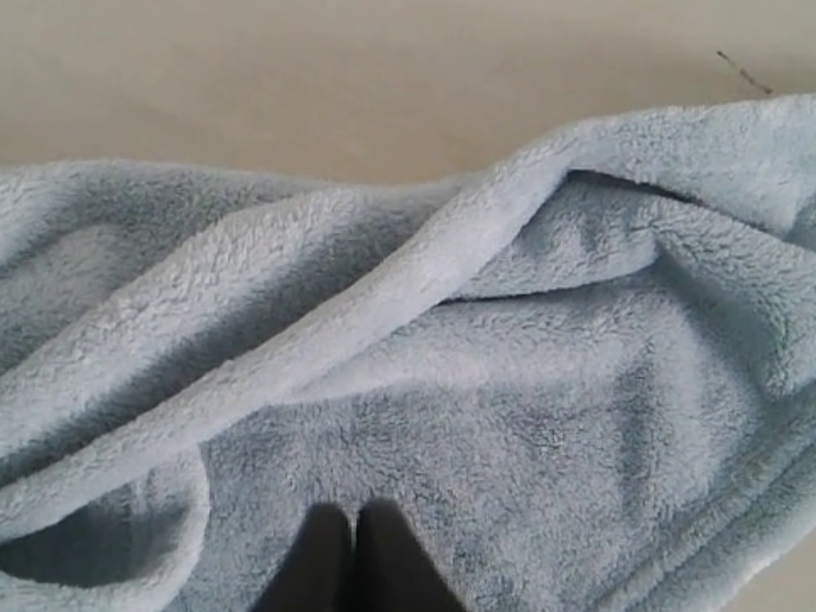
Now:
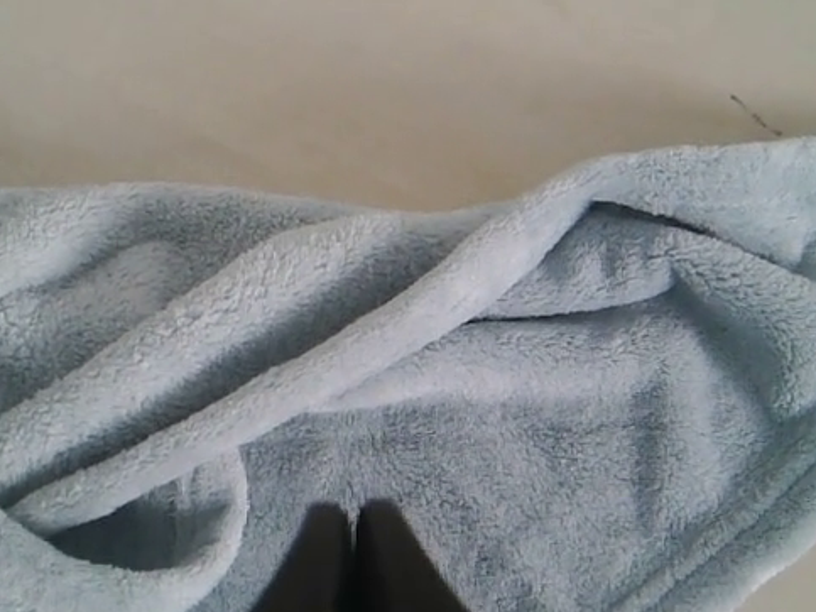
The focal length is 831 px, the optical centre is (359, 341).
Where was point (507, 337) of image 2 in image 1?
[482, 319]
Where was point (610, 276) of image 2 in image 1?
[591, 250]
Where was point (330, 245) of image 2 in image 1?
[286, 226]
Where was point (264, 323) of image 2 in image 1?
[217, 313]
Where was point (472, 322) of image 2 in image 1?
[444, 303]
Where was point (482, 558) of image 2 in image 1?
[460, 555]
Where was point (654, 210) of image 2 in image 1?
[637, 178]
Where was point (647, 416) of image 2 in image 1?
[633, 399]
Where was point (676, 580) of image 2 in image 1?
[666, 573]
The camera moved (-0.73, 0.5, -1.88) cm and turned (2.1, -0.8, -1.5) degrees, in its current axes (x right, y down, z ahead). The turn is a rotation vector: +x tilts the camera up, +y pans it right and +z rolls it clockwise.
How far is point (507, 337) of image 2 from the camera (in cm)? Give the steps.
In image 1: (482, 319)
Lens distortion: small
Corrected for the turn = (482, 319) rotated by (-2.1, 0.8, 1.5) degrees = (494, 353)
Disparity in y = 353 - 337 = 16 px
Pixels from centre = 353 - 341 = 12 px
Depth = (focal length * move down - pixels from centre * move ahead) / disparity = (831 * 0.5 - 12 * (-1.88)) / 16 = (415.5 - (-22.56)) / 16 = 438.06 / 16 = 27.4 cm
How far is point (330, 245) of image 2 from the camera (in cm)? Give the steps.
In image 1: (286, 226)
Lens distortion: small
Corrected for the turn = (286, 226) rotated by (-2.1, 0.8, 1.5) degrees = (301, 255)
Disparity in x = 301 - 330 = -29 px
Pixels from centre = 301 - 359 = -58 px
Depth = (focal length * move right - pixels from centre * move ahead) / disparity = (831 * (-0.73) - (-58) * (-1.88)) / (-29) = (-606.63 - 109.04) / (-29) = -715.67 / (-29) = 24.7 cm
